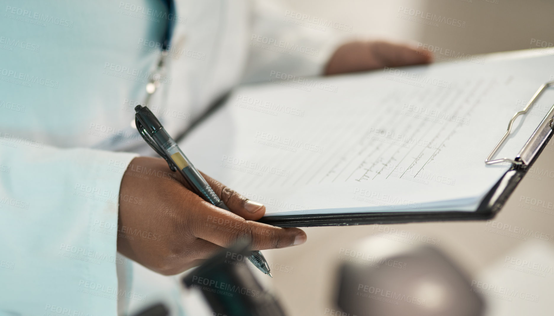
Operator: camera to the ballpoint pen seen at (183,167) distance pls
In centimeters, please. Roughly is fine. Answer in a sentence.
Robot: Seen from the camera, the ballpoint pen seen at (183,167) lies at a depth of 27 centimeters.
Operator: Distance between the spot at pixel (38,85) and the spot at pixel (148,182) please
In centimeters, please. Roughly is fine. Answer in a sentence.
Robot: The distance from the spot at pixel (38,85) to the spot at pixel (148,182) is 13 centimeters.
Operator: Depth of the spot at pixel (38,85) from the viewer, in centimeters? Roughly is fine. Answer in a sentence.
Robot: The range from the camera to the spot at pixel (38,85) is 32 centimeters.
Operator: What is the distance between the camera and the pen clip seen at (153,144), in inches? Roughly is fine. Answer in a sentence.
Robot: The pen clip seen at (153,144) has a depth from the camera of 11 inches.
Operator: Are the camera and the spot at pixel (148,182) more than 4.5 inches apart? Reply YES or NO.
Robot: YES
